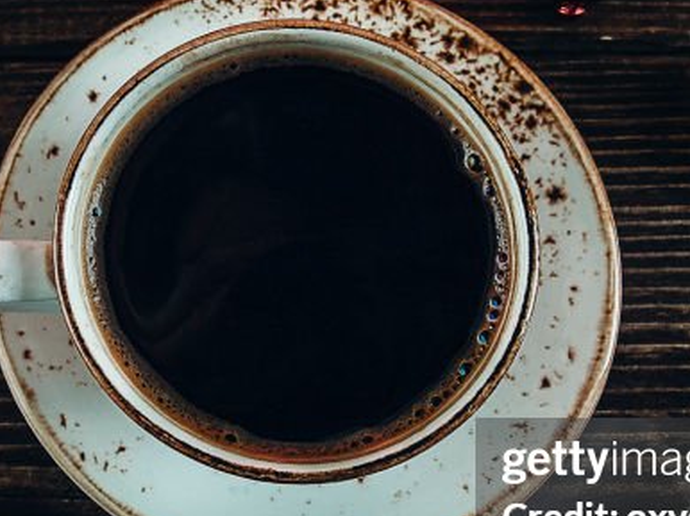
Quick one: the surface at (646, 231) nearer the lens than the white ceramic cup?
No.
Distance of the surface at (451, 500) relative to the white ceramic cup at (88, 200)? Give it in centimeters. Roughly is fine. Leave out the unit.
11
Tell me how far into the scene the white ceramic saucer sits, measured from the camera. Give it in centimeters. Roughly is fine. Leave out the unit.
32
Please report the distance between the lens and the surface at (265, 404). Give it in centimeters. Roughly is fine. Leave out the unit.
32
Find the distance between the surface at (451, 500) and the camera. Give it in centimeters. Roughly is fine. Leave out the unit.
32
